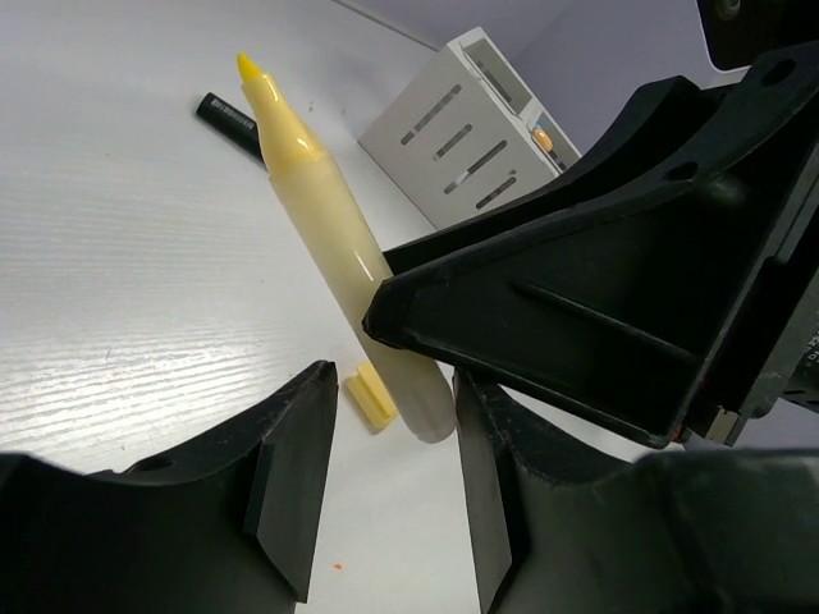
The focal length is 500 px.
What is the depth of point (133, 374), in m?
0.25
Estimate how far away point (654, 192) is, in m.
0.11
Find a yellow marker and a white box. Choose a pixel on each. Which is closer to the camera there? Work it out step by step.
Yellow marker: pixel (326, 218), depth ≈ 11.9 cm
White box: pixel (447, 114), depth ≈ 44.7 cm
Compare the depths: 11.9 < 44.7
Closer: yellow marker
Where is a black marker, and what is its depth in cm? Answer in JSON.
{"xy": [230, 117], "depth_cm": 36.6}
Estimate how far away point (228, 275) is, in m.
0.32
